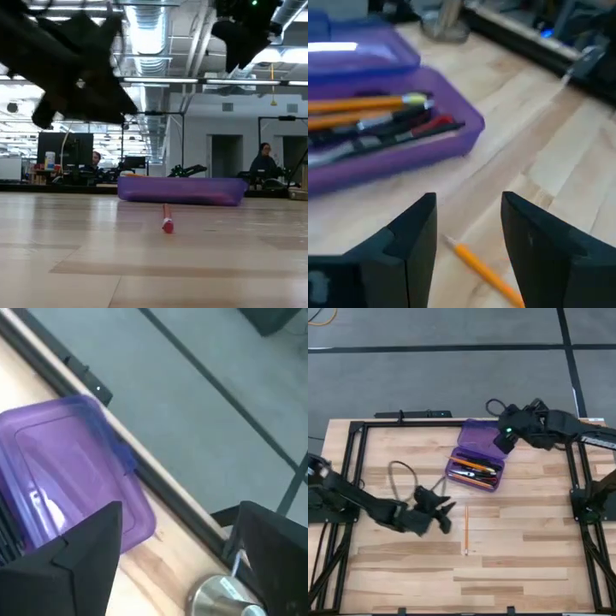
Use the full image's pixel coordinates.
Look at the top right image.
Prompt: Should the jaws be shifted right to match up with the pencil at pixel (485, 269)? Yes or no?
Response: Yes

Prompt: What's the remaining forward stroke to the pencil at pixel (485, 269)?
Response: Around 0.073m

